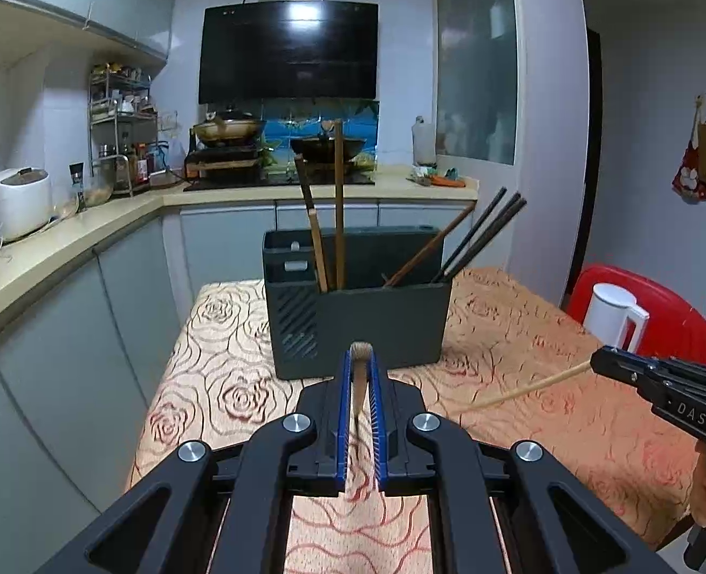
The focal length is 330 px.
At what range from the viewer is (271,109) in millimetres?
1439

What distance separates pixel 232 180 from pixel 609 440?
1379 millimetres

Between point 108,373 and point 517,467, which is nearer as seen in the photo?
point 517,467

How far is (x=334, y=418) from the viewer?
0.279 feet

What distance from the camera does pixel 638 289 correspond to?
705 mm

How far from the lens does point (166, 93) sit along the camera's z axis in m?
1.302

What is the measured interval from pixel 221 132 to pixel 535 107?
1133 millimetres

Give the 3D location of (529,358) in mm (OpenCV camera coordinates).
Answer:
(250, 103, 418)

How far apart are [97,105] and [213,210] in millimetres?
743

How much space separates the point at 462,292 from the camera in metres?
0.609

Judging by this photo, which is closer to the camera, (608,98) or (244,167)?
(244,167)

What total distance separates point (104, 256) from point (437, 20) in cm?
183.7

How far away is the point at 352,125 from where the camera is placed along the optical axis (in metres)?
1.535

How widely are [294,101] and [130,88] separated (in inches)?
32.49

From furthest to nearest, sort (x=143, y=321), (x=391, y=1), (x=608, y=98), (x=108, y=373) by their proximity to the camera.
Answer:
1. (x=608, y=98)
2. (x=391, y=1)
3. (x=143, y=321)
4. (x=108, y=373)

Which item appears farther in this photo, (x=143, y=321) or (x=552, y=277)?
(x=552, y=277)

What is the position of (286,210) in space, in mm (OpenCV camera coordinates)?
(-233, -268, 1132)

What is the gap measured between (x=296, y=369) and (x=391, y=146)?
1504 mm

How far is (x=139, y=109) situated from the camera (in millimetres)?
1143

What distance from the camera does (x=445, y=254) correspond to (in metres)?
1.283

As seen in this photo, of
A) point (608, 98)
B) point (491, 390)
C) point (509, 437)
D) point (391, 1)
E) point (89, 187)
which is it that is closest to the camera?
point (509, 437)

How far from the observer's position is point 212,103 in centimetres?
130.5

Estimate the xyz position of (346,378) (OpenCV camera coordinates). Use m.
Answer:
(-0.002, 0.029, 0.102)
